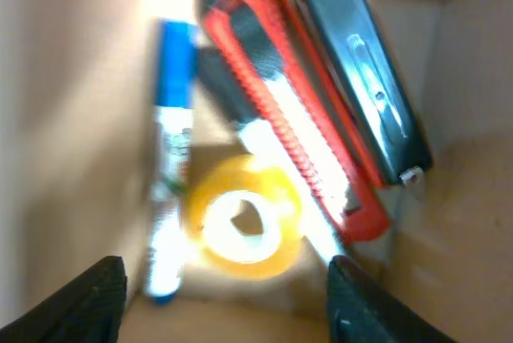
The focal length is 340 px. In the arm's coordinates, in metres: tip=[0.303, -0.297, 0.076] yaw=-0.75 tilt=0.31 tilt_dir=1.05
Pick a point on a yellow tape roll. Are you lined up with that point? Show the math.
Yellow tape roll: at (246, 179)
Where the gripper would land: (228, 201)
Error right in the image ≈ 0.009 m
Error up in the image ≈ 0.011 m
Image right, in the arm's axes = (cos(yaw), sin(yaw)) = (cos(-0.75), sin(-0.75)) = (0.732, -0.682)
Image up, in the arm's axes = (-sin(yaw), cos(yaw)) = (0.682, 0.732)
Move = error right × image right + error up × image up = 0.009 × (0.732, -0.682) + 0.011 × (0.682, 0.732) = (0.014, 0.002) m
New position = tip + move = (0.303, -0.297) + (0.014, 0.002) = (0.317, -0.295) m
Length of the move = √(0.014² + 0.002²) = 0.014 m
Lined up (within 0.02 m)? 0.014 < 0.02, so yes
